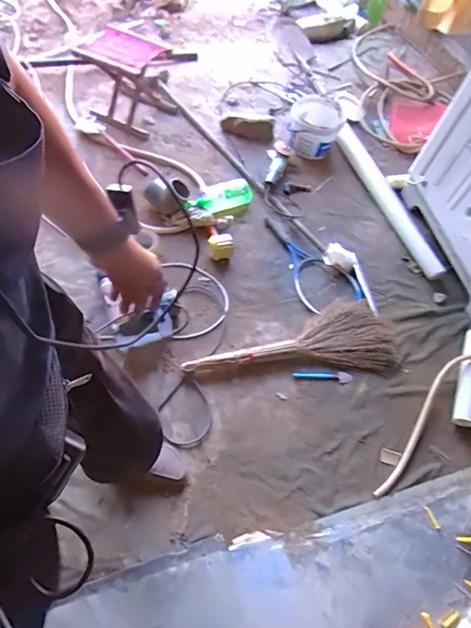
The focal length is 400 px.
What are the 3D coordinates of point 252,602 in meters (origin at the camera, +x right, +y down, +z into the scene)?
(0.042, 0.697, 0.971)

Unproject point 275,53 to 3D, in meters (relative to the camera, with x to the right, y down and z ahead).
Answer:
(0.230, -1.528, 2.284)

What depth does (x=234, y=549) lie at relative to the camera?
3.373 ft

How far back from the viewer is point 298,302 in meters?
1.434

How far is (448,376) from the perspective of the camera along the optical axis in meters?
1.262

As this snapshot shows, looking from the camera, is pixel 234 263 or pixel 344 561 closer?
pixel 344 561

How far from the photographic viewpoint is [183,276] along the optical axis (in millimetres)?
1468

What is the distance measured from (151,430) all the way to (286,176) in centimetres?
136.9

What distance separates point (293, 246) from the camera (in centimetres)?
155.1

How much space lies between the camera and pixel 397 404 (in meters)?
1.260

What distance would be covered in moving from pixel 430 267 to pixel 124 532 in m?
1.343

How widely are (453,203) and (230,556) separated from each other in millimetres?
1355

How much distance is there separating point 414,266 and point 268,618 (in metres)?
1.238

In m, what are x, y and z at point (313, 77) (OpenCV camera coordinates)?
(0.434, -1.325, 2.192)

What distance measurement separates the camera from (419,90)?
212.9cm

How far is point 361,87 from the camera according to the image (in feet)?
7.086

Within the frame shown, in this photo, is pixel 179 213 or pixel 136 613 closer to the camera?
pixel 136 613

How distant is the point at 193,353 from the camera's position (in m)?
1.307

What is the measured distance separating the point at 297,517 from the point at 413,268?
99.9cm

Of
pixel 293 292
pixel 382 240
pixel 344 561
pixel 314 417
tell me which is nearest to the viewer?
pixel 344 561

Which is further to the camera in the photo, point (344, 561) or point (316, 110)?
point (316, 110)

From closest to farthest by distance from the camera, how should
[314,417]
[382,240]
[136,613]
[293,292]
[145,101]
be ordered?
[136,613] < [314,417] < [293,292] < [382,240] < [145,101]

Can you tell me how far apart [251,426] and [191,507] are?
0.274 metres
